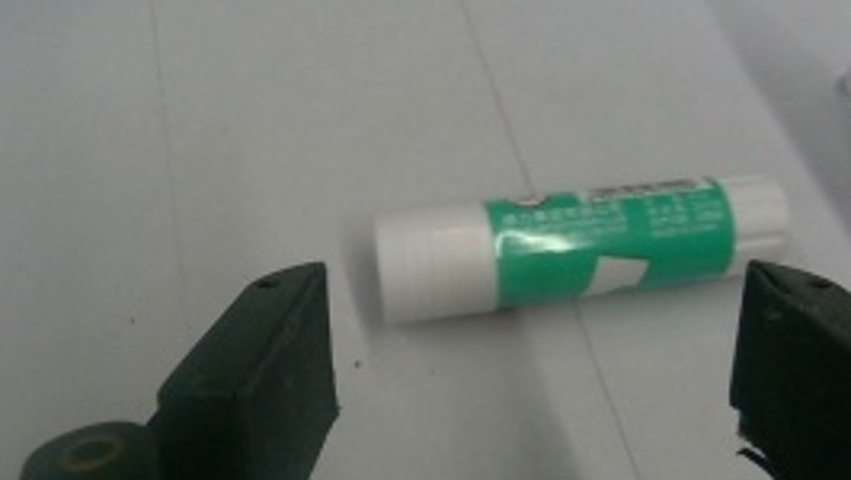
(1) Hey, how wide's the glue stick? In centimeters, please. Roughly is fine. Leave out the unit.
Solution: 2
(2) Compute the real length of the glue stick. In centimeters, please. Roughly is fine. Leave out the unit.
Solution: 9
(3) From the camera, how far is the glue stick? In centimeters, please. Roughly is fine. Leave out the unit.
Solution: 15
